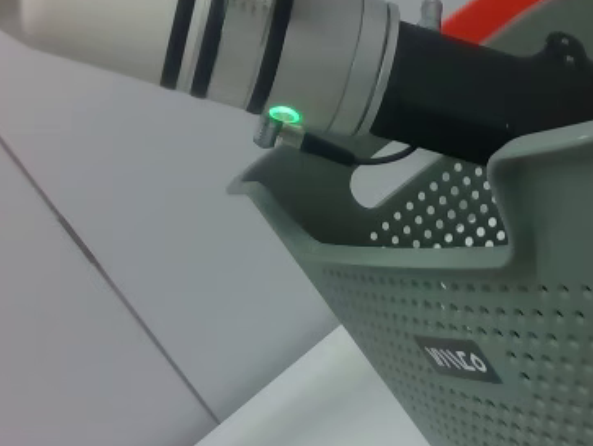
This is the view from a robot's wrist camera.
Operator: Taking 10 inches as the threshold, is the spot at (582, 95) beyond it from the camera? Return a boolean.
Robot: true
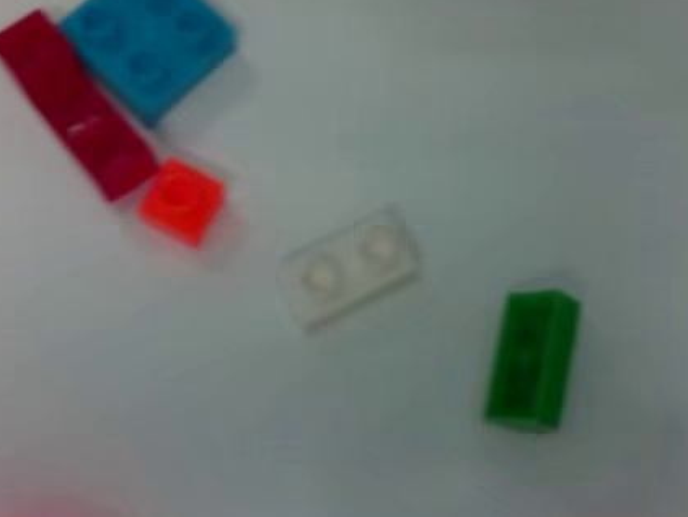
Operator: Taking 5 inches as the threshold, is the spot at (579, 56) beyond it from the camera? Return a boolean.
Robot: true
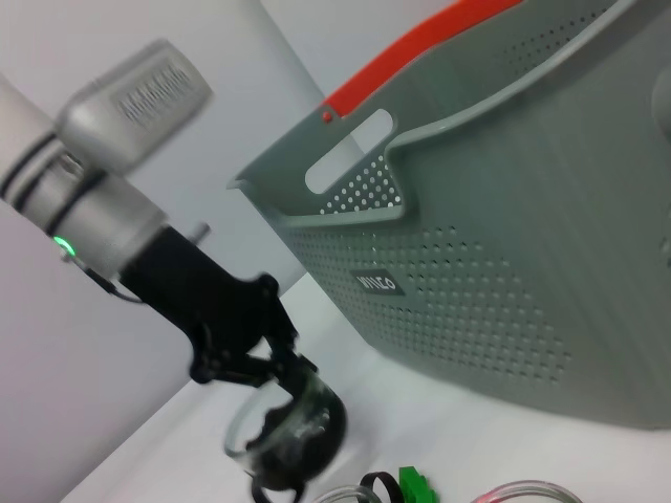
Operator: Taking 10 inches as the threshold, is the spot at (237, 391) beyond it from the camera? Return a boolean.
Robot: true
